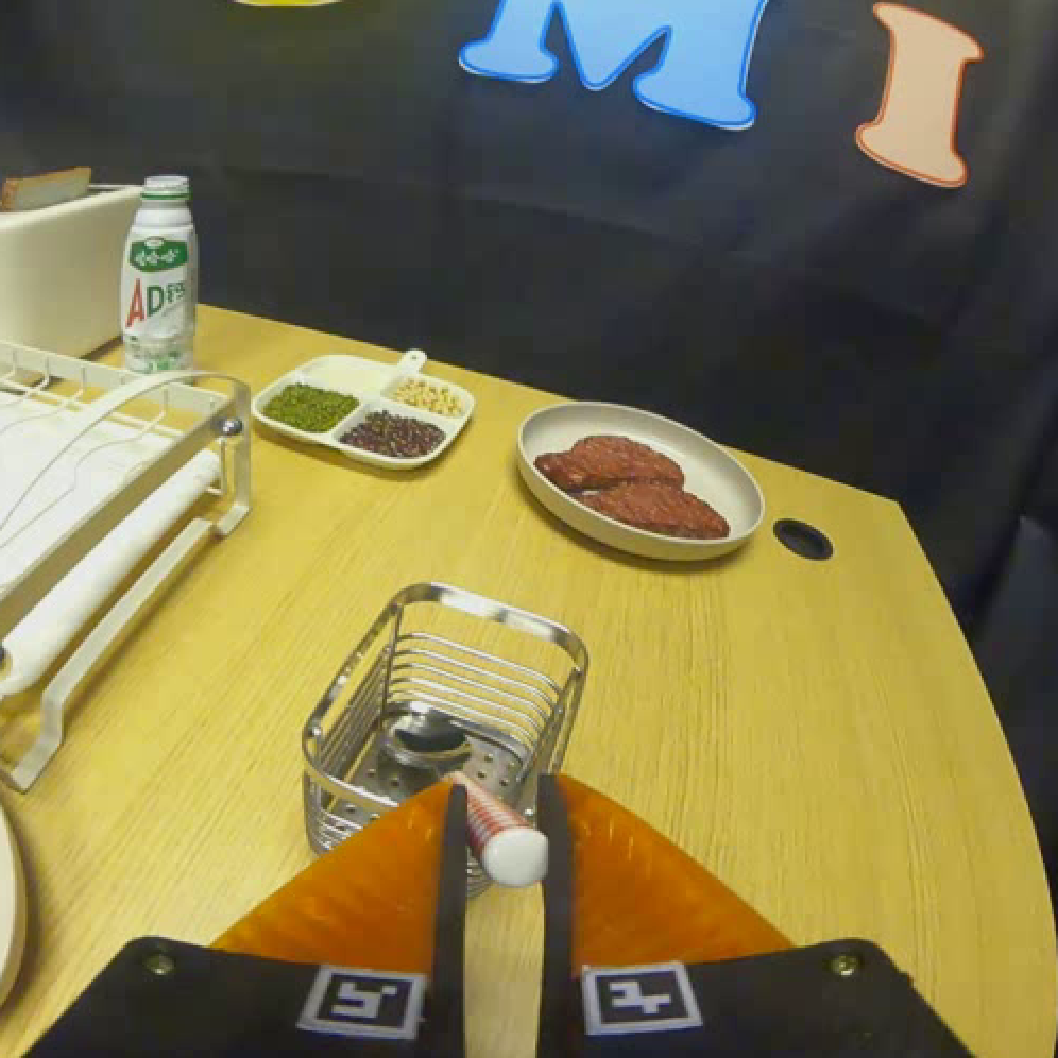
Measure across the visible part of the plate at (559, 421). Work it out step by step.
Actual size ≈ 19.9 cm
Opposite edges: (520, 442), (762, 523)
Size in pixels = √((762 - 520)² + (523 - 442)²) = 255 px
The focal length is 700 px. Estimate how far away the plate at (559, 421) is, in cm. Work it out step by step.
Distance from the camera = focal length × actual size / size in pixels = 700 × 19.9 / 255 = 54.6 cm
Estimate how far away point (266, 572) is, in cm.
37.1
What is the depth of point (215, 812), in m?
0.235
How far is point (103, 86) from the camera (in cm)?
64.5
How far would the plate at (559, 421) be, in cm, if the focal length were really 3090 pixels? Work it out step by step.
Distance from the camera = focal length × actual size / size in pixels = 3090 × 19.9 / 255 = 241.1 cm
